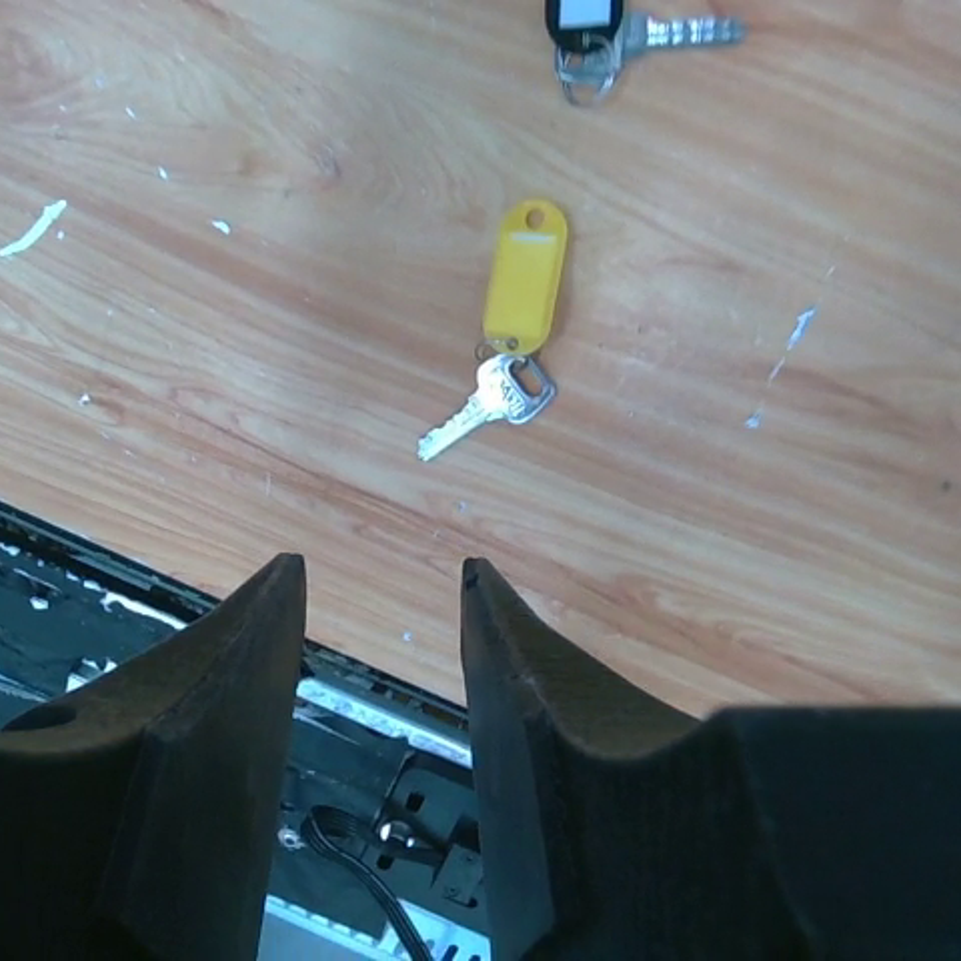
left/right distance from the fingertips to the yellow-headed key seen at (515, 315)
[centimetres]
Right: 3.8 cm
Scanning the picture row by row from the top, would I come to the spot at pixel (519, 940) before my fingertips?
No
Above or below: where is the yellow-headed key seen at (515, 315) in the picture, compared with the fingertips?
Above
